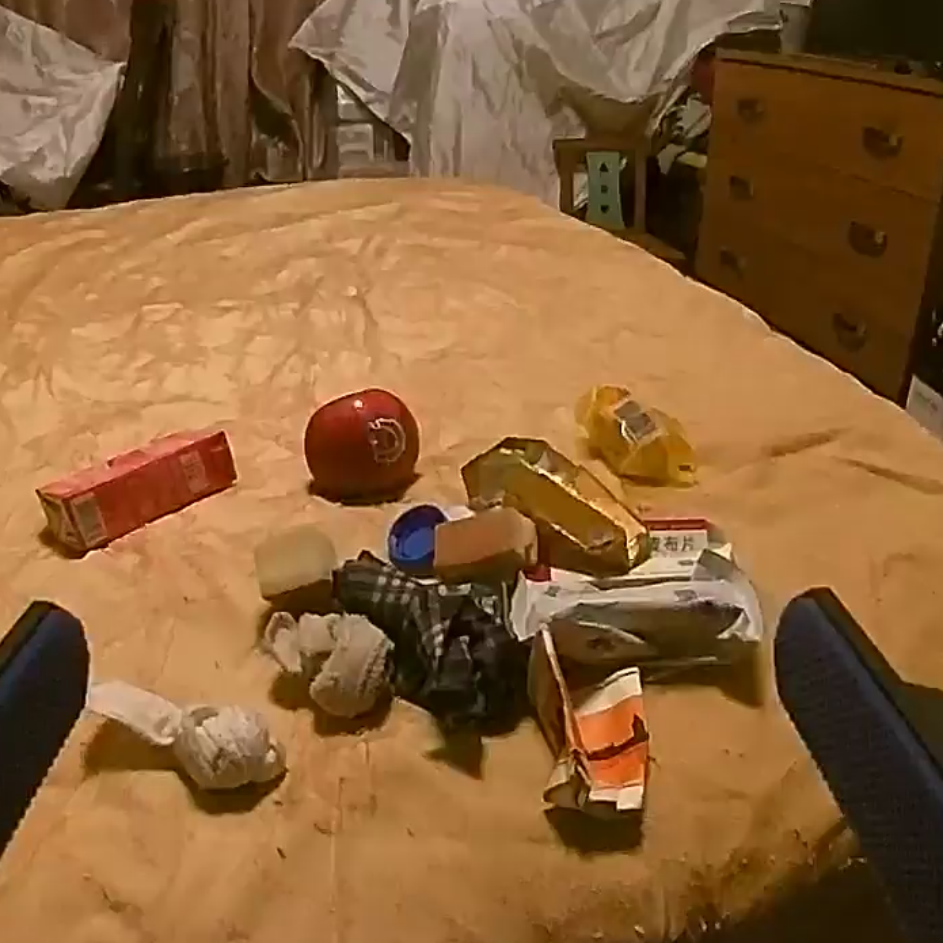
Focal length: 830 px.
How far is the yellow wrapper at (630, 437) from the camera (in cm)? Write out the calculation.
Real size ≈ 9.9 cm
Edges: (579, 403), (692, 479)
Apparent size = sqrt((692 - 579)^2 + (479 - 403)^2) = 136 px
Distance from the camera = focal length * real size / apparent size = 830 * 9.9 / 136 = 60.4 cm
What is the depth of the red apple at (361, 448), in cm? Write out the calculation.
Real size ≈ 7.5 cm
Edges: (306, 458), (418, 438)
Apparent size = sqrt((418 - 306)^2 + (458 - 438)^2) = 114 px
Distance from the camera = focal length * real size / apparent size = 830 * 7.5 / 114 = 54.6 cm
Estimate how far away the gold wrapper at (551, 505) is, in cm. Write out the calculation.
Real size ≈ 11.3 cm
Edges: (483, 452), (633, 569)
Apparent size = sqrt((633 - 483)^2 + (569 - 452)^2) = 190 px
Distance from the camera = focal length * real size / apparent size = 830 * 11.3 / 190 = 49.4 cm
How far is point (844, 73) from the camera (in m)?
1.385
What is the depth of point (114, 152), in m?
2.139
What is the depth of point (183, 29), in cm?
232.1
